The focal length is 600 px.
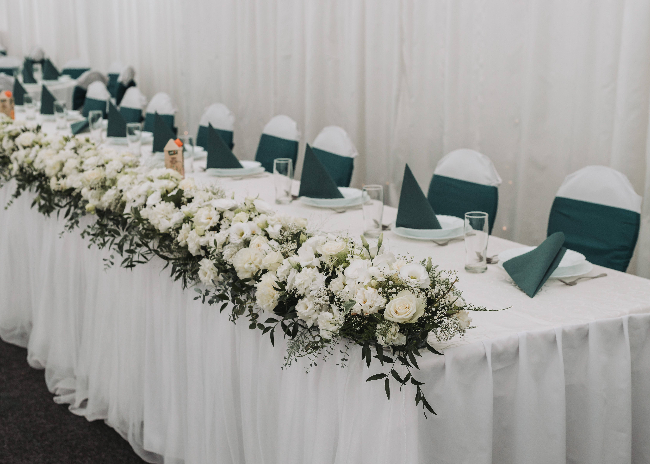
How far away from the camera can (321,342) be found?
1244 mm

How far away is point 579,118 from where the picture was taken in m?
2.98

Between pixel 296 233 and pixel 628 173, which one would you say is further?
pixel 628 173

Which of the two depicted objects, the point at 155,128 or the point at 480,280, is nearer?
the point at 480,280

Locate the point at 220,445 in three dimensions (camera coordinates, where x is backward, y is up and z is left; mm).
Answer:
(-1720, -613, 299)

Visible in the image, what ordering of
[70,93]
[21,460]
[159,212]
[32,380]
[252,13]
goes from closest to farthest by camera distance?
[159,212] < [21,460] < [32,380] < [252,13] < [70,93]

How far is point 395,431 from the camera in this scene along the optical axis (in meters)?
1.16

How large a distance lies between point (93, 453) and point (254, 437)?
0.92 meters

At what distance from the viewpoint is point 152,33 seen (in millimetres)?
7105

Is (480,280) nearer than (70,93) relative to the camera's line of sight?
Yes

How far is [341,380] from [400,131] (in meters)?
2.92

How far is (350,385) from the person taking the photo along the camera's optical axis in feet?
4.14

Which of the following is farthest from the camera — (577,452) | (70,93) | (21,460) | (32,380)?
(70,93)

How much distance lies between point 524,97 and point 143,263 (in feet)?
7.20

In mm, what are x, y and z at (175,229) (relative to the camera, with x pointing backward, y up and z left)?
(-1763, 6, 438)

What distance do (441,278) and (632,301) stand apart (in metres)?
0.57

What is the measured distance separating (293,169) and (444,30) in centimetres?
170

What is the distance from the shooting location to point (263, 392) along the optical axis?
1.53 m

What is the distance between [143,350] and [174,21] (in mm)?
5225

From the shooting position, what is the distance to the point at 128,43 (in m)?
7.65

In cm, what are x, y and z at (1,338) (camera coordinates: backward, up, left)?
(-318, -57, 171)

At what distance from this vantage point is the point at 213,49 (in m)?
5.75

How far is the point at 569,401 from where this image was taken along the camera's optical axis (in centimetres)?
136
